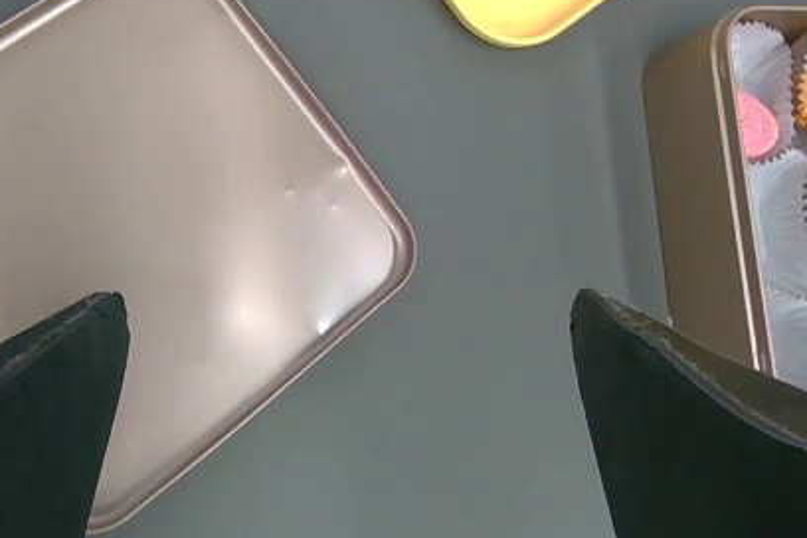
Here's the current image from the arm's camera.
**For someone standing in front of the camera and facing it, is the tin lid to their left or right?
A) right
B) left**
A

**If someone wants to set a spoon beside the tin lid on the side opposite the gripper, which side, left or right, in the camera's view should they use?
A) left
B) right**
A

